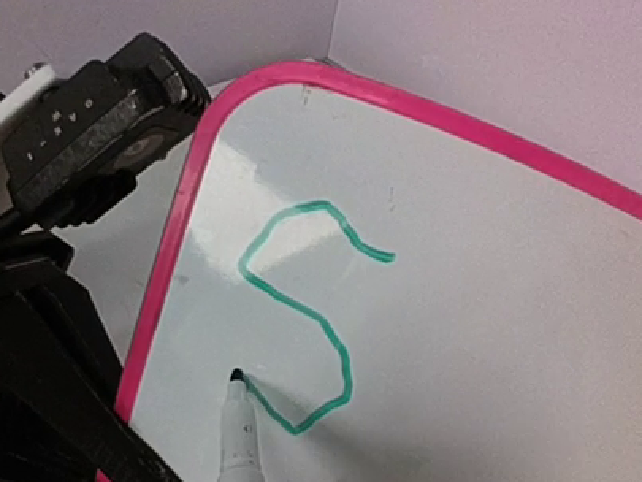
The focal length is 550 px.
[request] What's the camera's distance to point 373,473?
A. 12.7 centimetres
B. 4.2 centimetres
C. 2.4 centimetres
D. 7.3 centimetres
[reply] A. 12.7 centimetres
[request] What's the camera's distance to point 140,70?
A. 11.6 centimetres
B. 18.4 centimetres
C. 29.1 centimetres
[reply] A. 11.6 centimetres
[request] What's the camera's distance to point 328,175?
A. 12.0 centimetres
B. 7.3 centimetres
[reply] A. 12.0 centimetres
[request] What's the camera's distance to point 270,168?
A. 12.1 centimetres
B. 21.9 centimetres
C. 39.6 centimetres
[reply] A. 12.1 centimetres
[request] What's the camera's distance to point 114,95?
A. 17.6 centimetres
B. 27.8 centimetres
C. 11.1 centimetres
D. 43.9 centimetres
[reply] C. 11.1 centimetres
